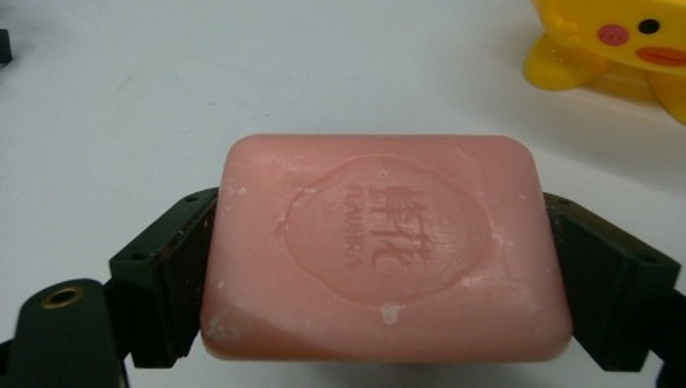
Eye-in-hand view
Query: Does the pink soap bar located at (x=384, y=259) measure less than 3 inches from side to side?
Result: Yes
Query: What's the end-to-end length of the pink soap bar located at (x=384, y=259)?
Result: Around 3.0 inches, longest side.
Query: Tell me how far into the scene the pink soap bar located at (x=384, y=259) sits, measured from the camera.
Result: I'd estimate 2.9 inches.
